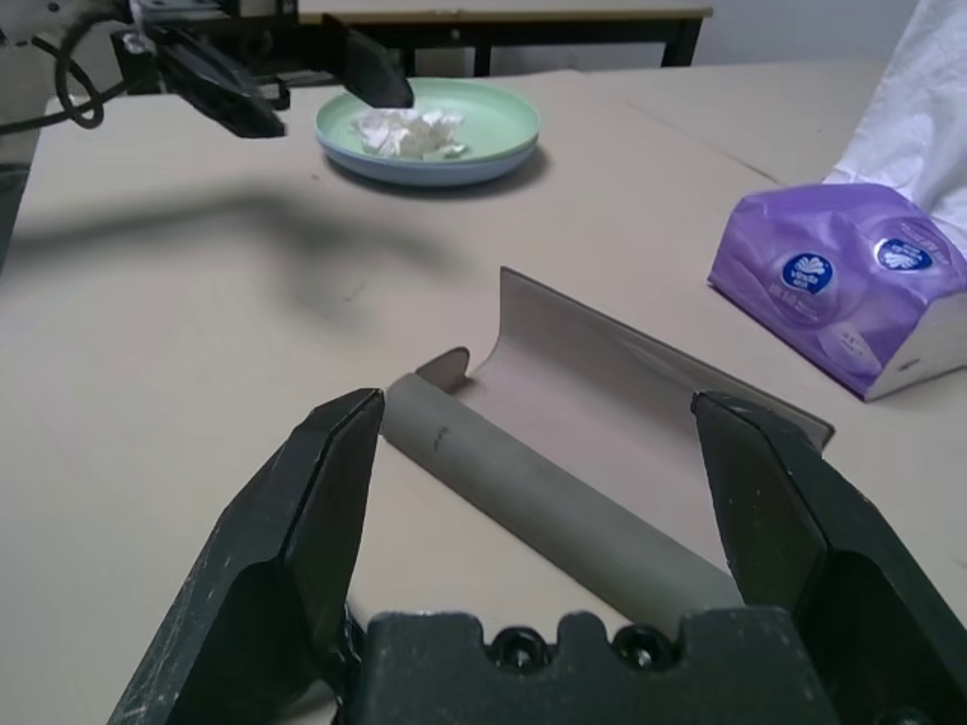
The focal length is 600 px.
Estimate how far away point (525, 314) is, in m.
0.292
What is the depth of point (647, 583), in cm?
19.7
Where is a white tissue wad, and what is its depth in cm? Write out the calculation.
Position in the image: (390, 132)
Opposite edges: (357, 134), (454, 134)
Apparent size = 454 - 357 = 97 px
Physical size ≈ 7.6 cm
Distance = focal length · physical size / apparent size = 600 · 7.6 / 97 = 47.0 cm
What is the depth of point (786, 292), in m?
0.331
